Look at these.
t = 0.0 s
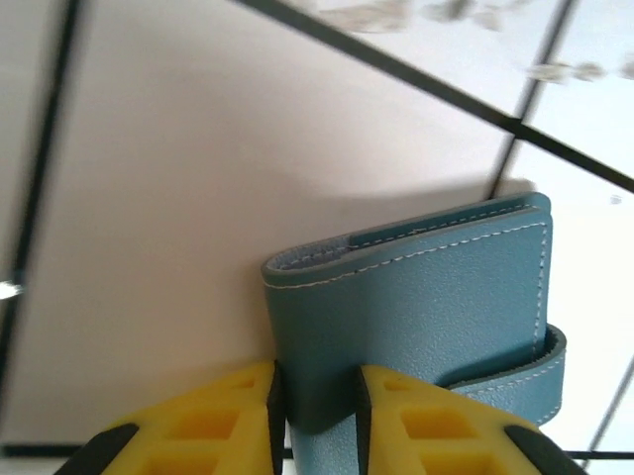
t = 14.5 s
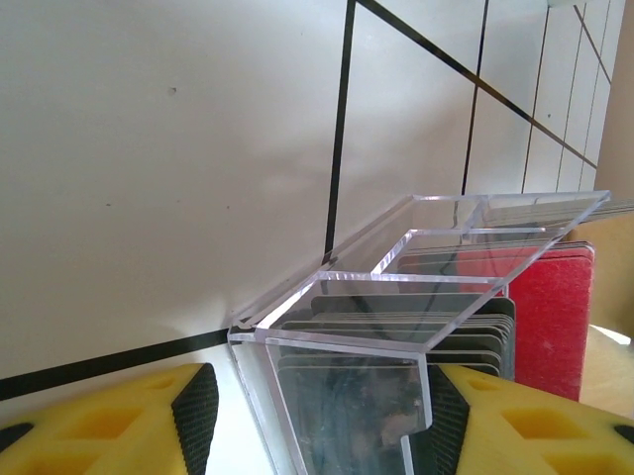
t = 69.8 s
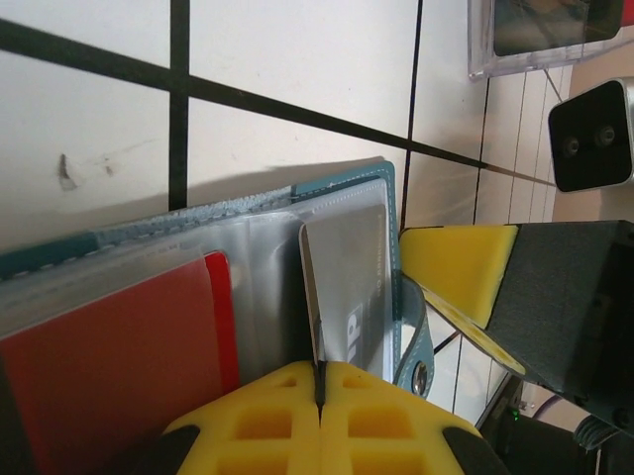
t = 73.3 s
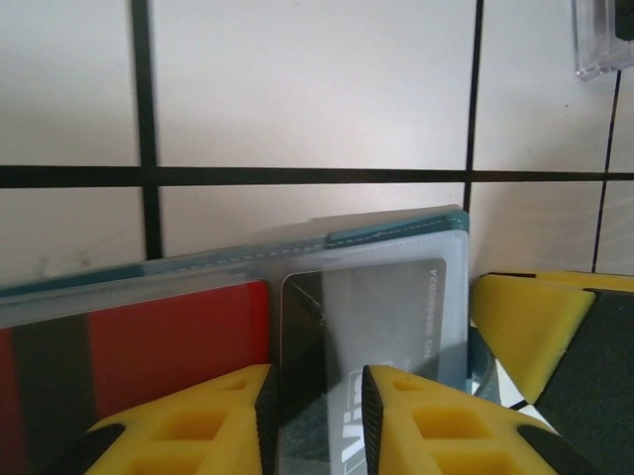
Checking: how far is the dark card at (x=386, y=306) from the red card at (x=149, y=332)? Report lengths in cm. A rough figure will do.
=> 6 centimeters.
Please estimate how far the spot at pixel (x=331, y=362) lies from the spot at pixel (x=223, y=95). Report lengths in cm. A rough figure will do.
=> 7 centimeters.
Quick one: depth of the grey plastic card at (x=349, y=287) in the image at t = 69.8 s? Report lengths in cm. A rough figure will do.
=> 11 centimeters.
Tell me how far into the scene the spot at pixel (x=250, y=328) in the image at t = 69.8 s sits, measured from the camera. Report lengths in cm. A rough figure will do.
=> 8 centimeters.
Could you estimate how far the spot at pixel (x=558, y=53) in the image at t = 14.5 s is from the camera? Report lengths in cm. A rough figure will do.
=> 29 centimeters.
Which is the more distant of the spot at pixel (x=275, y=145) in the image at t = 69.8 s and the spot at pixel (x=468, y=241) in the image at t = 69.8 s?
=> The spot at pixel (x=468, y=241) in the image at t = 69.8 s.
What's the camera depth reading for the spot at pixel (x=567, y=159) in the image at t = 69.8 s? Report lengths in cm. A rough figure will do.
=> 18 centimeters.
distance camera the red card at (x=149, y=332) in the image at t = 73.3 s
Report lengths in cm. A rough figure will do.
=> 8 centimeters.
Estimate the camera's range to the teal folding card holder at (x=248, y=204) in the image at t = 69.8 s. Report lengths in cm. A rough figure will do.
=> 9 centimeters.
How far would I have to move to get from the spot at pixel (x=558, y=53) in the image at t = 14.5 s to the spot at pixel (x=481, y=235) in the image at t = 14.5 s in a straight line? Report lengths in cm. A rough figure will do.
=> 25 centimeters.
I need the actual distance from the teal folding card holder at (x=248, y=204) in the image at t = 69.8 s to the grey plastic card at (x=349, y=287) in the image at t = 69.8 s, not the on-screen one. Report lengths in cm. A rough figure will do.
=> 4 centimeters.
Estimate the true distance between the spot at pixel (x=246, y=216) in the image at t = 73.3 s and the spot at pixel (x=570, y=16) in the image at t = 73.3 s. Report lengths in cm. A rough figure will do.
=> 15 centimeters.
